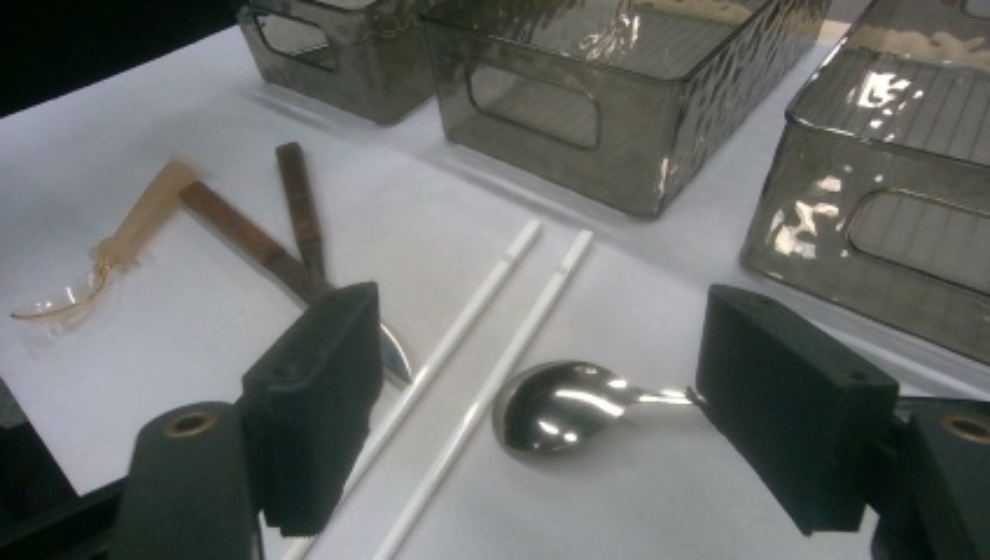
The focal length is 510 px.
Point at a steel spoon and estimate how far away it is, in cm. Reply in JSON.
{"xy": [559, 404], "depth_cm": 18.7}
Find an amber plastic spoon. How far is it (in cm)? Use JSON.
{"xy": [99, 269], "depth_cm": 26.8}
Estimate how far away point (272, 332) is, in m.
0.23
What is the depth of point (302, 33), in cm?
33.6
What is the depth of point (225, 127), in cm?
36.3
